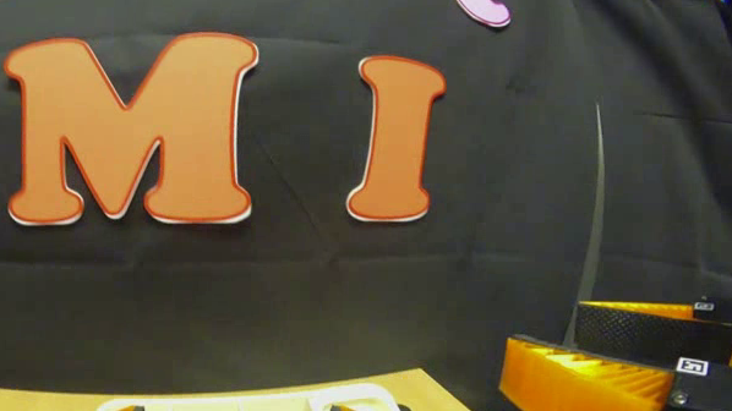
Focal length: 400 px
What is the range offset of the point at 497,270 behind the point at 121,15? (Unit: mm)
About 352 mm.
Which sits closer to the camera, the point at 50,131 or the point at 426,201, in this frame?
The point at 50,131.
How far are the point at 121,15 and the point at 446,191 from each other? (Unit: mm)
About 612 mm.
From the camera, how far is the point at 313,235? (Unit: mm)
About 608 mm.
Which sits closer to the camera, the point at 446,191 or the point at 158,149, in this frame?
The point at 158,149.
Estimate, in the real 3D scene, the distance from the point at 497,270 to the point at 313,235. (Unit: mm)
About 412 mm.
